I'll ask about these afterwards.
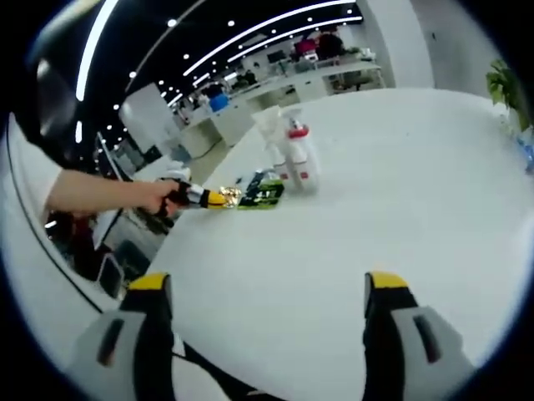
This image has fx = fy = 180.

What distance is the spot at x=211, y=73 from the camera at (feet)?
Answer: Estimated at 13.4 ft.
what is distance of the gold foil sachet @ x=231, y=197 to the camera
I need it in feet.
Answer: Depth: 1.5 ft.
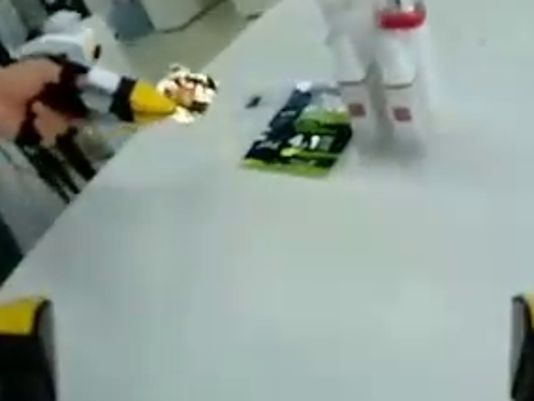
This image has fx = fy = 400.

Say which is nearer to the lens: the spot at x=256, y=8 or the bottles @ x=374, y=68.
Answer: That would be the bottles @ x=374, y=68.
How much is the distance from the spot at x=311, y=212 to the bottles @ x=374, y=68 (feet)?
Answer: About 0.5 ft apart.
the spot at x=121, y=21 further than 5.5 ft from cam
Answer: yes
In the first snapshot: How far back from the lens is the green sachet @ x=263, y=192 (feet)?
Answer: 1.4 ft.
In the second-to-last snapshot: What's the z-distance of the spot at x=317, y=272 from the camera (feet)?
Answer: It's roughly 0.8 ft from the lens.
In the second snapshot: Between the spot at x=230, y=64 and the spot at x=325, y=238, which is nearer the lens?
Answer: It looks like the spot at x=325, y=238 is nearer.
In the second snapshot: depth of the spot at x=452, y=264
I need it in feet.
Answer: I'd say 0.9 ft.
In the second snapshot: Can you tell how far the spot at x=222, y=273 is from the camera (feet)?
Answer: Approximately 1.1 ft.
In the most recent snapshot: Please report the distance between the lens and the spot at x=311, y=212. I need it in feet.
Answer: It's 1.2 ft away.
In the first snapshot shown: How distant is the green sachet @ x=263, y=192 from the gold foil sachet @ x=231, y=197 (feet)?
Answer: Just about 0.3 ft.
